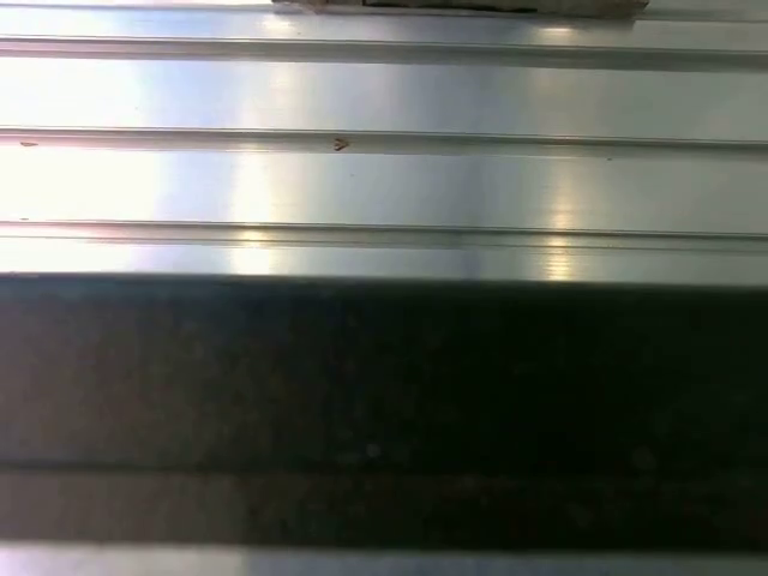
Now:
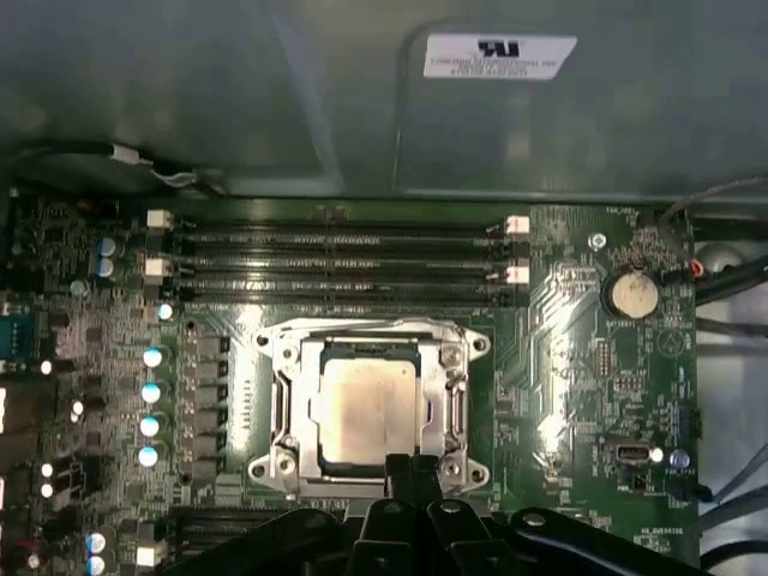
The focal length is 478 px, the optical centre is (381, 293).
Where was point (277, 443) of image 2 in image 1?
out of view
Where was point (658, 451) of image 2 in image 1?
out of view
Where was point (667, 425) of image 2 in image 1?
out of view
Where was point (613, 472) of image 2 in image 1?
out of view
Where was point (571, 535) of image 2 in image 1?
on the gripper
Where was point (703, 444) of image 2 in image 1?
out of view
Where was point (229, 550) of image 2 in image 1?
on the gripper
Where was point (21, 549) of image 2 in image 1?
out of view
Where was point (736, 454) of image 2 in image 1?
out of view
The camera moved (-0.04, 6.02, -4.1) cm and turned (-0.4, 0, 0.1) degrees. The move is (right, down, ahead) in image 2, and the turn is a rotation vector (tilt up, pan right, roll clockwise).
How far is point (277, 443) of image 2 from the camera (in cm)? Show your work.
Match in image 1: out of view, so can't triangulate
Estimated depth: about 20.1 cm
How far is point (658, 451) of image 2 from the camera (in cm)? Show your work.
Match in image 1: out of view, so can't triangulate
Estimated depth: about 19.4 cm
